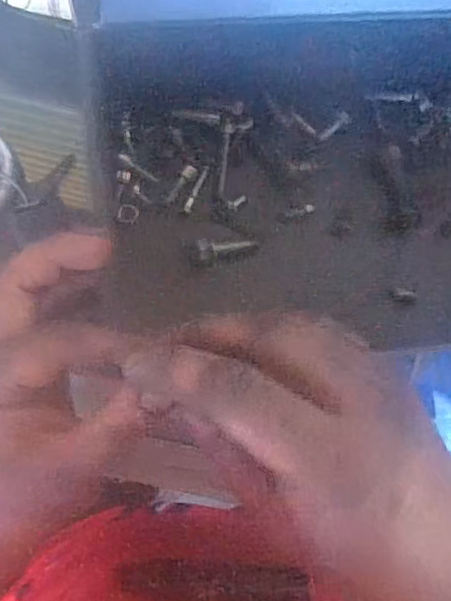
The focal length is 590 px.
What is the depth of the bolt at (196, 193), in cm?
34.5
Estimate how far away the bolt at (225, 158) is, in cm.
35.1
